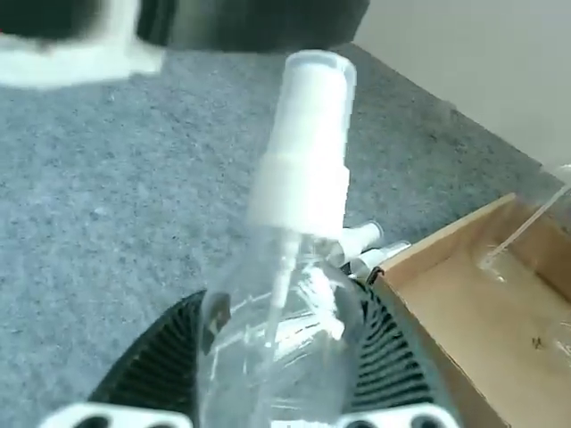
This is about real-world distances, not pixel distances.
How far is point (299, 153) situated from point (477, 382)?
205 millimetres

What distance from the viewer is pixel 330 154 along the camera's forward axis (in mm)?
94

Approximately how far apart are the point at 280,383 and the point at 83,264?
18.3 centimetres

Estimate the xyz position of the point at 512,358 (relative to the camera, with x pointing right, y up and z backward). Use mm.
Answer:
(132, -88, -246)

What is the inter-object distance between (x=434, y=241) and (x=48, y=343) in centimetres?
21.6

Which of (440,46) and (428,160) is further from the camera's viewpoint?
(440,46)

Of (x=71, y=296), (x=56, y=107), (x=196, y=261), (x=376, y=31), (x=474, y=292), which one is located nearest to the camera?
(x=71, y=296)

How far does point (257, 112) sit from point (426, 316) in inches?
9.08

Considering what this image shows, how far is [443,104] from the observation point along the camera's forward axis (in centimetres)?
45.7

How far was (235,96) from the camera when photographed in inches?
15.07

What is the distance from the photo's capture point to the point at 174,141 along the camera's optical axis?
1.056 feet

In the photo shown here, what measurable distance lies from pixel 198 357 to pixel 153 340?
0.44 inches

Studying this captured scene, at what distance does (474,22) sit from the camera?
0.414 meters

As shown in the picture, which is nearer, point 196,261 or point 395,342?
point 395,342

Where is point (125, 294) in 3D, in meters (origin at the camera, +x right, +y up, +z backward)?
(-0.095, -0.045, -0.225)

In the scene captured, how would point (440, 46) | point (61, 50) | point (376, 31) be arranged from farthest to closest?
point (376, 31)
point (440, 46)
point (61, 50)

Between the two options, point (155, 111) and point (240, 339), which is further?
point (155, 111)

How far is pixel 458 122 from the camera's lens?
1.426 ft

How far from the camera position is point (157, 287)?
0.759ft

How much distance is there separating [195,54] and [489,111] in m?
0.317

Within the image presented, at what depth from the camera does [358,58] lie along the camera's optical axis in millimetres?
494

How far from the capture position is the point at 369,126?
39.5 cm

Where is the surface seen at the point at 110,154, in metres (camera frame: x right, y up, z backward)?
(-0.136, 0.044, -0.297)
